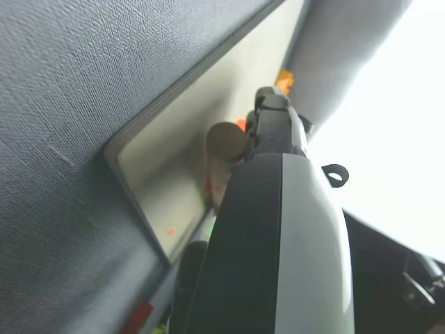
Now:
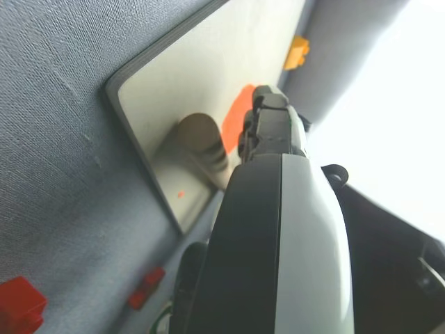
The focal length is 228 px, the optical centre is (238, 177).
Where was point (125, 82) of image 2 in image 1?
[125, 145]
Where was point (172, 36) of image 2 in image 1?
[173, 92]
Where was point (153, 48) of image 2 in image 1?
[153, 106]
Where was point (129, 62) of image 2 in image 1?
[129, 124]
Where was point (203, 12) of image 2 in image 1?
[202, 65]
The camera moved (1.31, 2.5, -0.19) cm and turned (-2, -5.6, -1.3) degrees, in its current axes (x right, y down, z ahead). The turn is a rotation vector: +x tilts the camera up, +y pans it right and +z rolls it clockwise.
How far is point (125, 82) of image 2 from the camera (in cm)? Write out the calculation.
Same point in image 1: (125, 145)
Lens distortion: small
Corrected for the turn = (125, 145) rotated by (2, 5.6, 1.3) degrees = (152, 136)
Parallax in y = 136 - 82 = 54 px
Pixels from centre = 136 - 177 = -41 px
Depth = (focal length * move down - pixels from centre * move ahead) / parallax = (228 * 2.5 - (-41) * (-0.19)) / 54 = (570 - 7.79) / 54 = 562.21 / 54 = 10.4 cm
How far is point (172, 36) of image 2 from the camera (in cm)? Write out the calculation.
Same point in image 1: (173, 92)
Lens distortion: small
Corrected for the turn = (173, 92) rotated by (2, 5.6, 1.3) degrees = (198, 84)
Parallax in y = 84 - 36 = 48 px
Pixels from centre = 84 - 177 = -93 px
Depth = (focal length * move down - pixels from centre * move ahead) / parallax = (228 * 2.5 - (-93) * (-0.19)) / 48 = (570 - 17.67) / 48 = 552.33 / 48 = 11.5 cm
